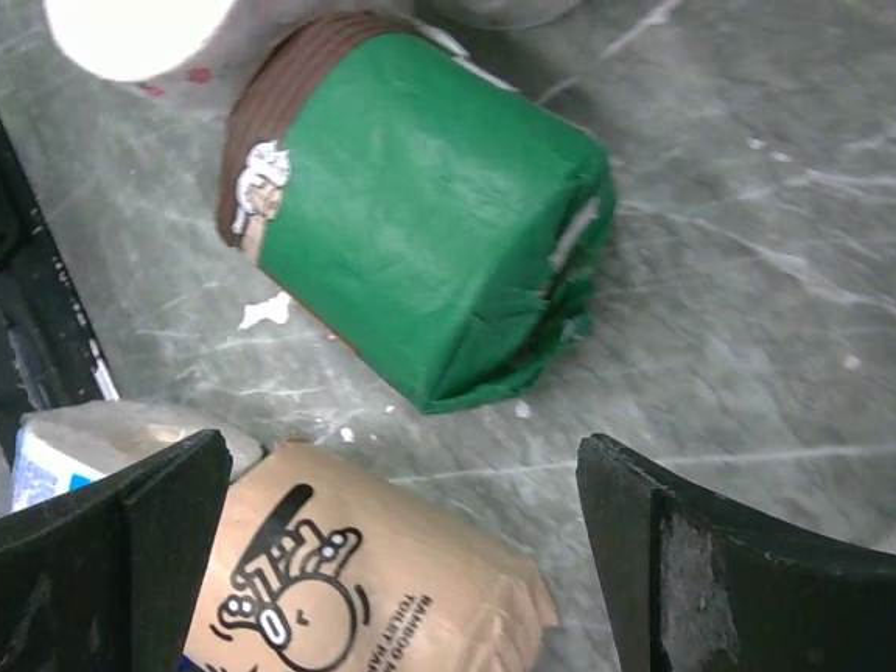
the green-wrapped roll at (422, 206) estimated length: 15.6 cm
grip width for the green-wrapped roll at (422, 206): 10.1 cm
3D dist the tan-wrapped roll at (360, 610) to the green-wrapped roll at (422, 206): 14.0 cm
